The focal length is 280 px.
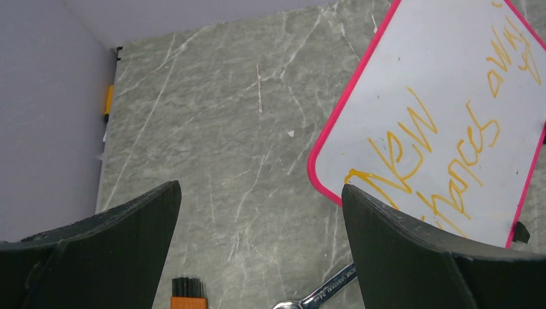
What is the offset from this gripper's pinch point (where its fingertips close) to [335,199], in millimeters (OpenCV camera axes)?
(61, 21, 96)

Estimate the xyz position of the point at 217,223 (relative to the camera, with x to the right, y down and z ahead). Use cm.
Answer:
(-8.1, 9.9, 41.2)

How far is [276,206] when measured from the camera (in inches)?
16.10

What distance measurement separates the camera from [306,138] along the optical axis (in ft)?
1.451

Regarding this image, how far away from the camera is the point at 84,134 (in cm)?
48.9

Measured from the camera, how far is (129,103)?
519mm

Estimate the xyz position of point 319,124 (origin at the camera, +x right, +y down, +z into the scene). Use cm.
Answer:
(7.6, -5.1, 44.8)

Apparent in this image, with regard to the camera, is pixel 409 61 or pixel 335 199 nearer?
pixel 335 199

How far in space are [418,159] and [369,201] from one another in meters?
0.206

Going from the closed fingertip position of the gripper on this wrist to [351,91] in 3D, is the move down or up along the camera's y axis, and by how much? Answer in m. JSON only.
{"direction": "up", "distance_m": 0.078}

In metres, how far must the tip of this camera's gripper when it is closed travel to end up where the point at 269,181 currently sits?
0.276

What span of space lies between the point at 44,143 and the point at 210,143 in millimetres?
241

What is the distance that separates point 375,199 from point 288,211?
0.965ft

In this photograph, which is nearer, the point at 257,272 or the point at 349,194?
the point at 349,194

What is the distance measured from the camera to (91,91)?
52.1 centimetres

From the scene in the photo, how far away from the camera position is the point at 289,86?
482 mm

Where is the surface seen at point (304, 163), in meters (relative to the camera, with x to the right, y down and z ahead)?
(0.050, 0.011, 0.427)

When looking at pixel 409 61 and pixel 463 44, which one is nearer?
pixel 409 61

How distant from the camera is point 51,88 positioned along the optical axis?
434 mm

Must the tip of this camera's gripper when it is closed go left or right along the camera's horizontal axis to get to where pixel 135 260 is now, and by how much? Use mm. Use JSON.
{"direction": "left", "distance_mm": 44}

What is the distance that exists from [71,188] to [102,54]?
0.293m

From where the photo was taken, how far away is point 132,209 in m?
0.100

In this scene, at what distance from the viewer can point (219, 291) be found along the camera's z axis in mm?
376

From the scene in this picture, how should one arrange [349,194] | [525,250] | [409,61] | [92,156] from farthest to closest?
[92,156] → [525,250] → [409,61] → [349,194]

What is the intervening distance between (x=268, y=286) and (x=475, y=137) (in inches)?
12.34

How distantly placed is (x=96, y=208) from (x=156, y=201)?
0.422 metres

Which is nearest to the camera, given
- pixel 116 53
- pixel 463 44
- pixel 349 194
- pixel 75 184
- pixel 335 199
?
pixel 349 194
